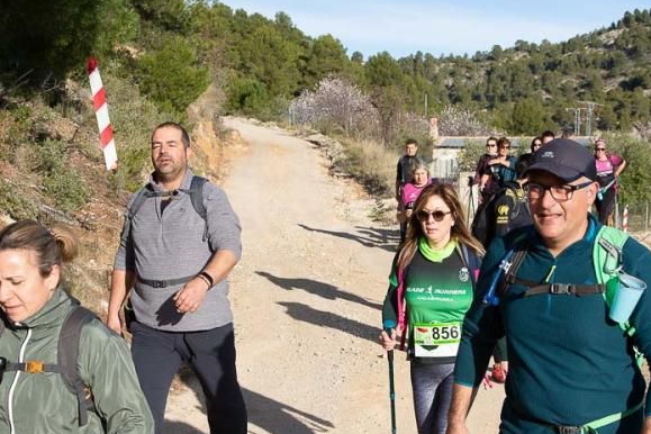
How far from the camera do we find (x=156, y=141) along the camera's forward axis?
15.6 ft

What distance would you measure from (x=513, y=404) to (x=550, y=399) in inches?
8.0

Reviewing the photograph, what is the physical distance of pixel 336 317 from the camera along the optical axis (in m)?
10.4

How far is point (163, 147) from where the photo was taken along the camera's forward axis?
15.5 feet

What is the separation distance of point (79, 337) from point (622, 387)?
174 cm

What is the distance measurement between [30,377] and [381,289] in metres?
9.51

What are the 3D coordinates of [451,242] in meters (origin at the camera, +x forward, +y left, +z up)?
(4.94, -0.70, -0.14)

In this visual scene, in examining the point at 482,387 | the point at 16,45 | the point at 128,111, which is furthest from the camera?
the point at 128,111

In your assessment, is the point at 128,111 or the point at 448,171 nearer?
the point at 128,111

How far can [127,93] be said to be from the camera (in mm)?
17690

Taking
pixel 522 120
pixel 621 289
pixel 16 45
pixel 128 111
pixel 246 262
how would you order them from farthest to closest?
pixel 522 120 → pixel 128 111 → pixel 246 262 → pixel 16 45 → pixel 621 289

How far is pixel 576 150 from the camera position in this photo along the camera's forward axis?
2948mm

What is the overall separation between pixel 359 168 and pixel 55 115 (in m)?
14.7

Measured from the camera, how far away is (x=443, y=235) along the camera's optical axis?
4891 mm

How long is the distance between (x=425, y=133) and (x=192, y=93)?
17.0 m

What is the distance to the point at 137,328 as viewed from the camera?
4862mm

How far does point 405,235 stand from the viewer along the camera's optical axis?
5.32m

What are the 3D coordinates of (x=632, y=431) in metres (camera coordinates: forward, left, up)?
(2.81, -1.00, -0.69)

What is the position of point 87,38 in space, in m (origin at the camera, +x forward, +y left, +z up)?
(10.81, 2.79, 2.08)

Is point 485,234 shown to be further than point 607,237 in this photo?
Yes

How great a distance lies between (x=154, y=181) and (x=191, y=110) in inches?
845

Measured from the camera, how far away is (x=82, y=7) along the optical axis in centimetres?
1026

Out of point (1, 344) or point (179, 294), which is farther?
point (179, 294)
